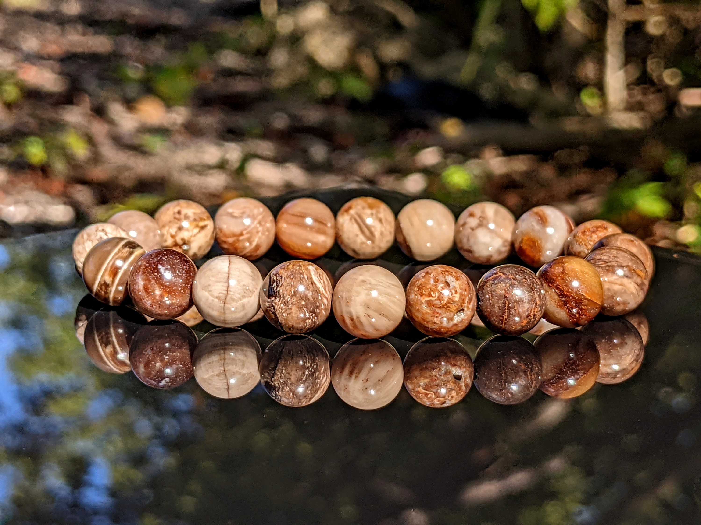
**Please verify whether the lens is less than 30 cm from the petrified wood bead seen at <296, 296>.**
yes

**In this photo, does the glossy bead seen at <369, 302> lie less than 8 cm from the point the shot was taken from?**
no

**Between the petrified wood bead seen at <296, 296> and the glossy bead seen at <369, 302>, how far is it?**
1.0 cm

